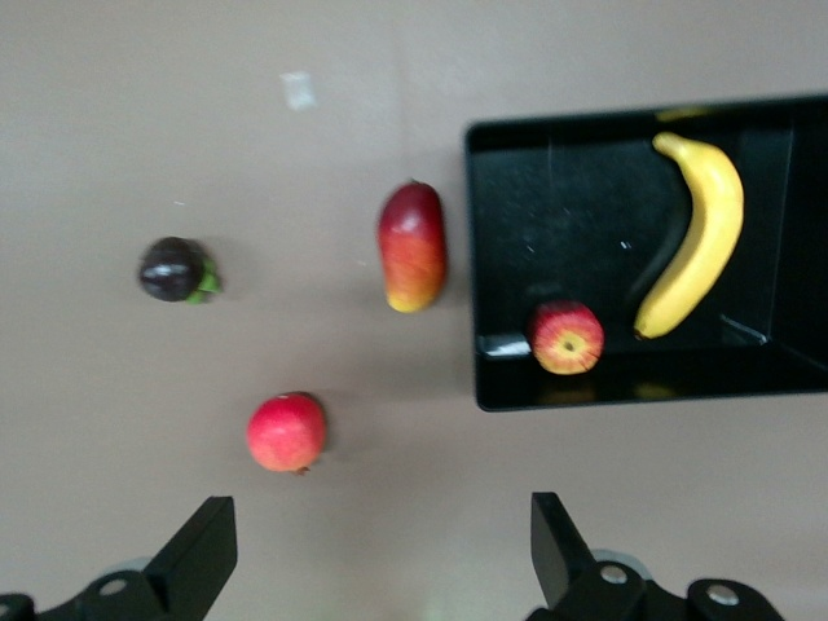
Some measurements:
The box at x=578, y=212 is located 40 cm from the end effector's fingertips.
In the gripper's forward direction, the gap from the tips to the small red-yellow apple at x=564, y=330 measures 29 cm.
The long red-orange fruit at x=409, y=227 is at a depth of 44 cm.
On the wrist cam picture, the dark purple fruit at x=171, y=272 is away from where the fingers aim, vertically, by 8 cm up.
Along where the gripper points, the separation between its tips and the banana at x=694, y=271 is 31 cm.
The along-axis distance from the fingertips to the dark purple fruit at x=171, y=272 works out to 31 cm.
